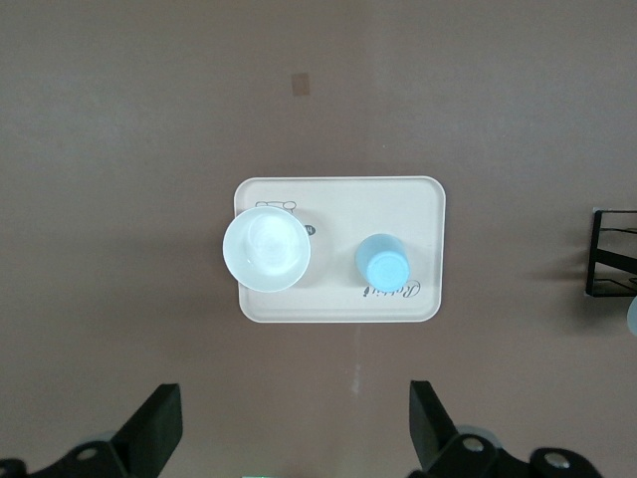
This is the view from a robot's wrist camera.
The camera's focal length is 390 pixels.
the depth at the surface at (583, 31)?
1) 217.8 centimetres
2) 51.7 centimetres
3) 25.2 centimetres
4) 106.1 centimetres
2
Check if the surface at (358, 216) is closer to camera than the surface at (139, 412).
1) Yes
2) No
2
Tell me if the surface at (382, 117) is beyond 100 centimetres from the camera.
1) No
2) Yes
1
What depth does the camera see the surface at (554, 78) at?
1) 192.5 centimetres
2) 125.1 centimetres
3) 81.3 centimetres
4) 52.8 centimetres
4
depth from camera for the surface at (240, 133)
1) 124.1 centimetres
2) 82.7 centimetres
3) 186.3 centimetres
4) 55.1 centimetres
4
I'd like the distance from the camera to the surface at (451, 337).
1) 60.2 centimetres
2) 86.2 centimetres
1
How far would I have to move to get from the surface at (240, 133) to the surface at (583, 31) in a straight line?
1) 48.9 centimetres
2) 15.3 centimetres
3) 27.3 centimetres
1
